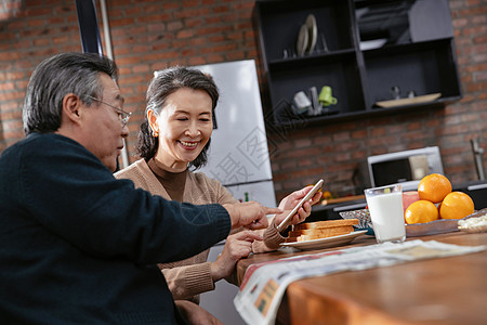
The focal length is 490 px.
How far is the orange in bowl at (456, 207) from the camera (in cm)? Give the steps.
Opposite edges: (439, 206), (474, 206)
Real size ≈ 8.8 cm
Size in the image = 474 - 439 = 35 px
Depth = focal length · real size / size in the image = 490 · 8.8 / 35 = 123.2 cm
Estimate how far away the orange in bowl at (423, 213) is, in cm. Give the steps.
Opposite edges: (404, 212), (438, 212)
Real size ≈ 8.8 cm
Size in the image = 438 - 404 = 34 px
Depth = focal length · real size / size in the image = 490 · 8.8 / 34 = 126.8 cm
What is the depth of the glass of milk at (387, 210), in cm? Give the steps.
Opposite edges: (382, 186), (390, 241)
Real size ≈ 13.0 cm
Size in the image = √((390 - 382)² + (241 - 186)²) = 56 px
Depth = focal length · real size / size in the image = 490 · 13.0 / 56 = 113.8 cm
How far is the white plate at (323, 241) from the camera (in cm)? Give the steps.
Opposite edges: (282, 247), (365, 234)
Real size ≈ 20.5 cm
Size in the image = √((365 - 282)² + (247 - 234)²) = 84 px
Depth = focal length · real size / size in the image = 490 · 20.5 / 84 = 119.6 cm
